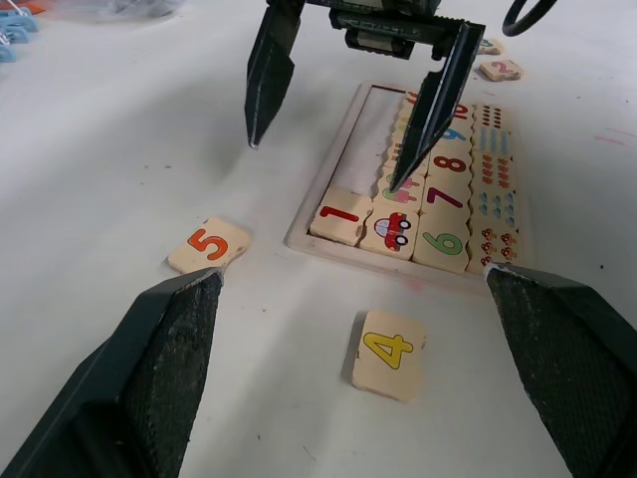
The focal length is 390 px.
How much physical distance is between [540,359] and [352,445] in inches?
3.44

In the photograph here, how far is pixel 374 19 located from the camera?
196mm

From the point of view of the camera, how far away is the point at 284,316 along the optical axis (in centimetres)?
17.6

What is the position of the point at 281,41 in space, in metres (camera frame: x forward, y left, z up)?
(0.204, 0.021, 0.104)

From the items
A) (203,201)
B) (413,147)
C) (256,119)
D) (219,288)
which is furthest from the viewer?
(203,201)

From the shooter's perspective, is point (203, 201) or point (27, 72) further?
point (27, 72)

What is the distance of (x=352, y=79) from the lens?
337mm

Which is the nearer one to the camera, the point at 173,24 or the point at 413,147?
the point at 413,147

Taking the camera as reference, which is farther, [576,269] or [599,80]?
[599,80]

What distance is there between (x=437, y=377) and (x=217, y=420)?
8.9cm

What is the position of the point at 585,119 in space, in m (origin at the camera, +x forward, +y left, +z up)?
(0.321, -0.221, 0.100)

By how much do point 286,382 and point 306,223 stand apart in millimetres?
88

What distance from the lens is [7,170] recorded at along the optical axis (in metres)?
0.226

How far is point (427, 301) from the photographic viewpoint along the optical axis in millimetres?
187

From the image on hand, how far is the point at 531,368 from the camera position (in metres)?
0.082

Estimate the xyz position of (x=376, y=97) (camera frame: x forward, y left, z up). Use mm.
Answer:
(316, -46, 116)

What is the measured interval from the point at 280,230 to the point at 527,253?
0.134 m

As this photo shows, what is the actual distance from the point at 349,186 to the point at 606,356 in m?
0.181

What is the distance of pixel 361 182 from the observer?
237 millimetres

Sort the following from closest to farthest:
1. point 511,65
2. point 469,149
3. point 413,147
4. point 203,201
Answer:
point 413,147 → point 203,201 → point 469,149 → point 511,65

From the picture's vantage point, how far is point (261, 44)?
0.644ft

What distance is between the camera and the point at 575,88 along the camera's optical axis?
1.177ft

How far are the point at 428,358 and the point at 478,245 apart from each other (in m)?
0.074
